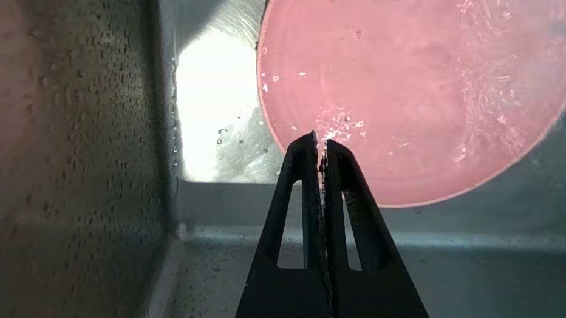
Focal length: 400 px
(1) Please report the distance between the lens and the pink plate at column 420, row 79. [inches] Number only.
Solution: 9.9
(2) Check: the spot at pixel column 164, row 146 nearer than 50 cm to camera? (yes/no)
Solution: yes
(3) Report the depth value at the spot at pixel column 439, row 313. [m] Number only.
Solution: 0.277
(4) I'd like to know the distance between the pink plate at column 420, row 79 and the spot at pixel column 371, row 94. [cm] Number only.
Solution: 3.2
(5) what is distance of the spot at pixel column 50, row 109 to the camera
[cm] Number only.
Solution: 13.7
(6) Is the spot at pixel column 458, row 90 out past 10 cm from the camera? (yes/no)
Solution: yes
